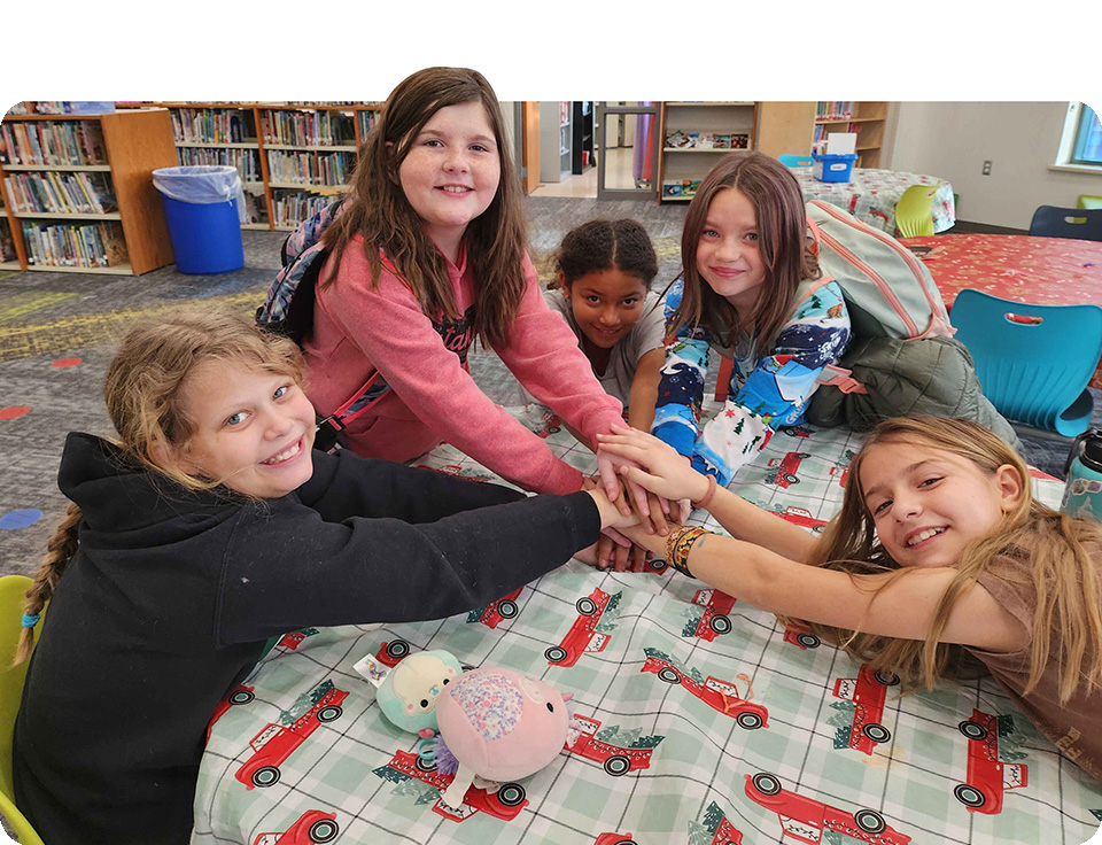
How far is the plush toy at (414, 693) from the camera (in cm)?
92.0
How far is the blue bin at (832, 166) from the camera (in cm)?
423.4
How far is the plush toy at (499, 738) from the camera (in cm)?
83.2
